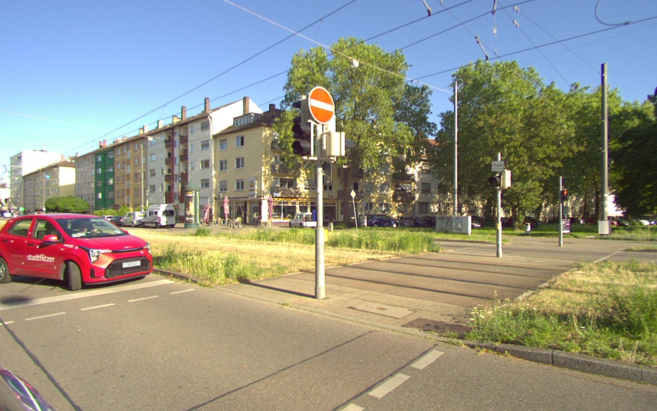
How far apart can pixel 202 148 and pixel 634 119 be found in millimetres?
53132

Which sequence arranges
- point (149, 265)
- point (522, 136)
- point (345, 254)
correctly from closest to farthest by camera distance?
point (149, 265), point (345, 254), point (522, 136)

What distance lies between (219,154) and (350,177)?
2009cm

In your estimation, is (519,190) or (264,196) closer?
(519,190)

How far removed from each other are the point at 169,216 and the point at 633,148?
1993 inches

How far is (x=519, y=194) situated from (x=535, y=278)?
22.4m

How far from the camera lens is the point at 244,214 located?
163 ft

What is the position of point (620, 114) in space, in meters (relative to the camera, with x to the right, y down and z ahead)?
(33.25, -10.13, 42.99)

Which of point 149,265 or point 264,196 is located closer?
point 149,265

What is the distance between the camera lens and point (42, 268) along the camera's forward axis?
7.86m

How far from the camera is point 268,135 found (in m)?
47.9

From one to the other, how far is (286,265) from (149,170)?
6664 cm

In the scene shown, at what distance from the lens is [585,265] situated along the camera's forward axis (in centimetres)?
1012

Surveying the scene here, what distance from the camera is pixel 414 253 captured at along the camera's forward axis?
13619 mm

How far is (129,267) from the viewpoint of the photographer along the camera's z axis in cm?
767

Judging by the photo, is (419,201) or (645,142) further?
(419,201)

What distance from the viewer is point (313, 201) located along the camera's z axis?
50626 mm

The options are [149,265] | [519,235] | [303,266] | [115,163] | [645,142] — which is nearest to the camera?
[149,265]

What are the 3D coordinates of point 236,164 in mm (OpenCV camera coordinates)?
(-12519, -5449, 51432)

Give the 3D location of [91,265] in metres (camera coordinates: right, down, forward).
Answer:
(-4.59, 1.12, 7.31)

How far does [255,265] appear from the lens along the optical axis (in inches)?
372

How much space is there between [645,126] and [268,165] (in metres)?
40.3

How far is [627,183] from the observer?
4020 cm
